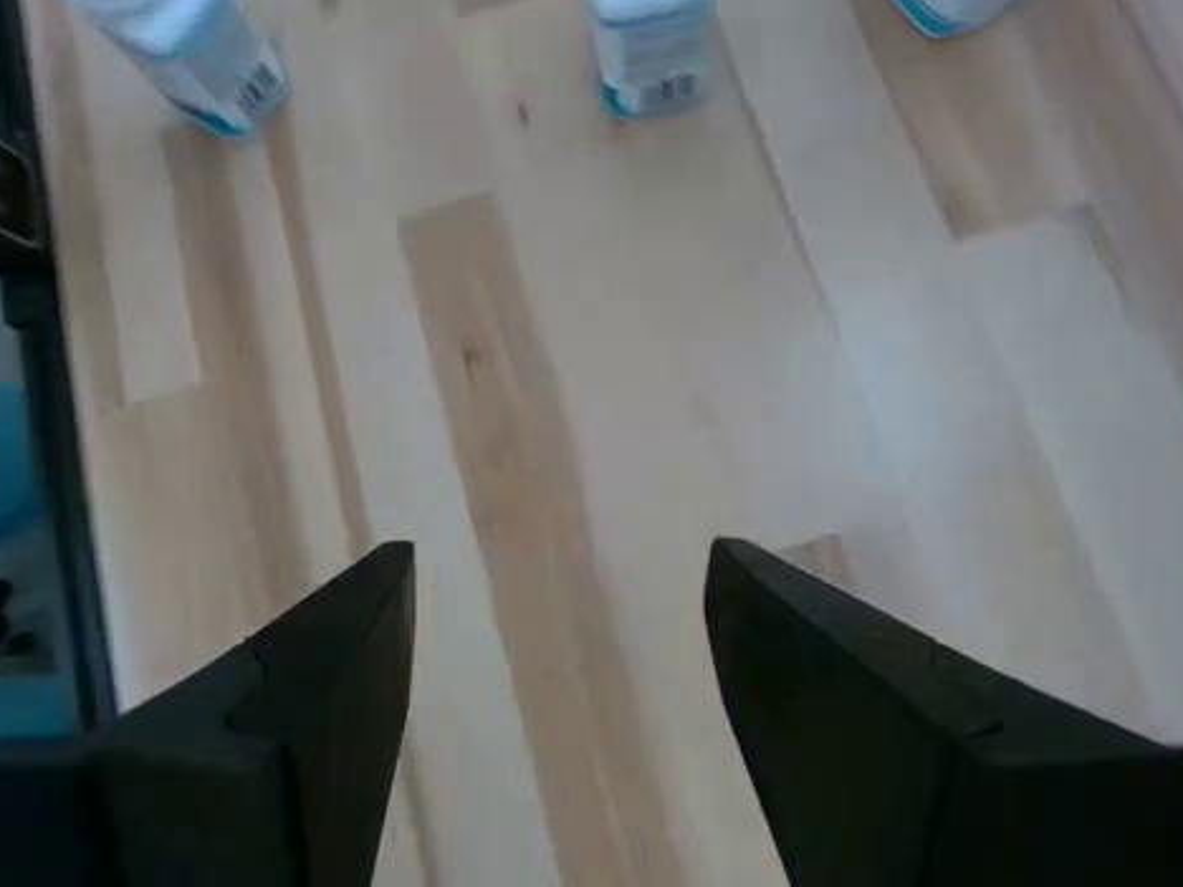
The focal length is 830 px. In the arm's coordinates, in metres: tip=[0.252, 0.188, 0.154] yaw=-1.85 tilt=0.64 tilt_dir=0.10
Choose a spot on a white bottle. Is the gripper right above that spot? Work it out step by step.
White bottle: at (178, 24)
Going straight down, the gripper lands at: (657, 608)
Offset right in the picture ≈ -0.141 m
Offset up in the picture ≈ 0.186 m
Picture right, in the arm's axes = (cos(yaw), sin(yaw)) = (cos(-1.85), sin(-1.85)) = (-0.276, -0.961)
Picture up, in the arm's axes = (-sin(yaw), cos(yaw)) = (0.961, -0.276)
Move = offset right × picture right + offset up × picture up = -0.141 × (-0.276, -0.961) + 0.186 × (0.961, -0.276) = (0.218, 0.084) m
Goal = tip + move = (0.252, 0.188) + (0.218, 0.084) = (0.470, 0.272) m
Distance to move = √(0.218² + 0.084²) = 0.234 m
Lined up (within 0.02 m)? 0.234 ≥ 0.02, so no
